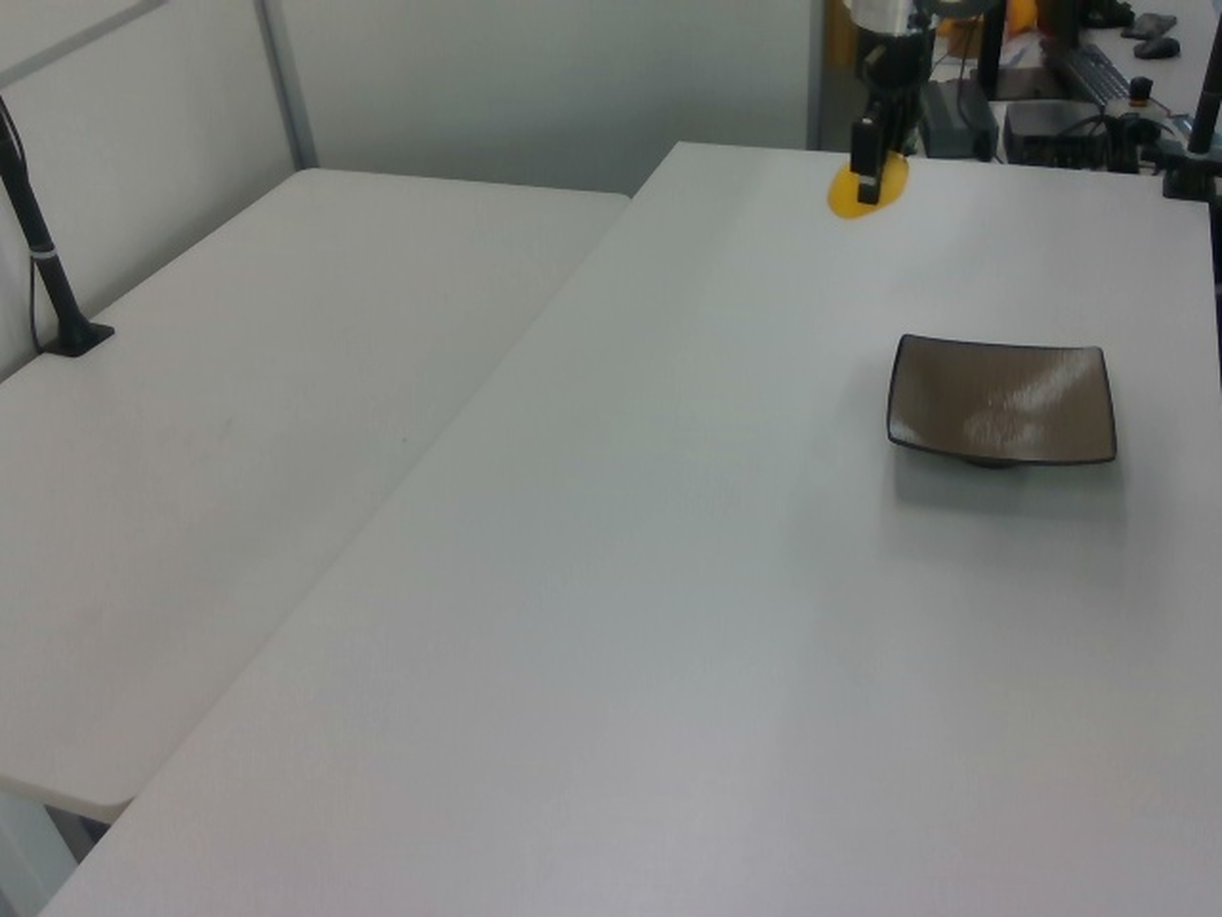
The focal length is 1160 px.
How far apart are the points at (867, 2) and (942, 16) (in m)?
0.123
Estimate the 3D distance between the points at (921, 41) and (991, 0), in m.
0.169
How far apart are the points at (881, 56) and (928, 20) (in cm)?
5.4
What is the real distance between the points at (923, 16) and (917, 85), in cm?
7.0
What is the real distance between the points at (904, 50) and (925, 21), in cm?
3.5
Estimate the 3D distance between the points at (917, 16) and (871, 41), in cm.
5.4
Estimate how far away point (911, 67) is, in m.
1.105
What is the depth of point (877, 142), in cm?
112.6
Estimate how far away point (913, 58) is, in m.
1.100
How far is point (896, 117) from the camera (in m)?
1.150
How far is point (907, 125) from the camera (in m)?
1.192
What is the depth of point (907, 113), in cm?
117.7
